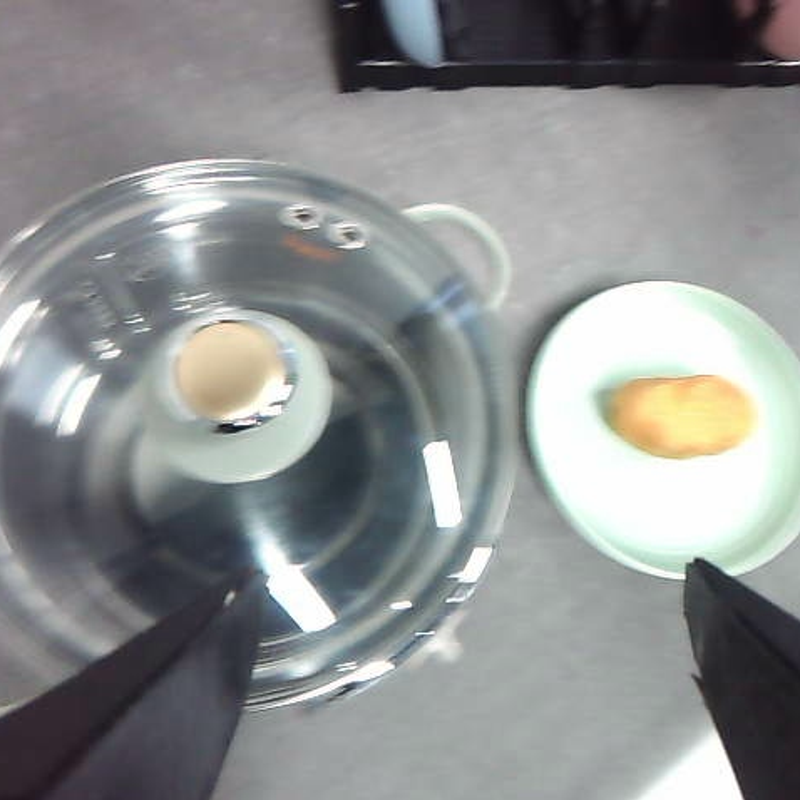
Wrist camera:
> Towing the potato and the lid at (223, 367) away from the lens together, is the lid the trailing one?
Yes.
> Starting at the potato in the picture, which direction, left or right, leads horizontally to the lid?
Left.
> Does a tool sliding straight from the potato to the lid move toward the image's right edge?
No.
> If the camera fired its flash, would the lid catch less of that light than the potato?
No.
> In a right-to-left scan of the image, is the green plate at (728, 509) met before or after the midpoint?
Before.
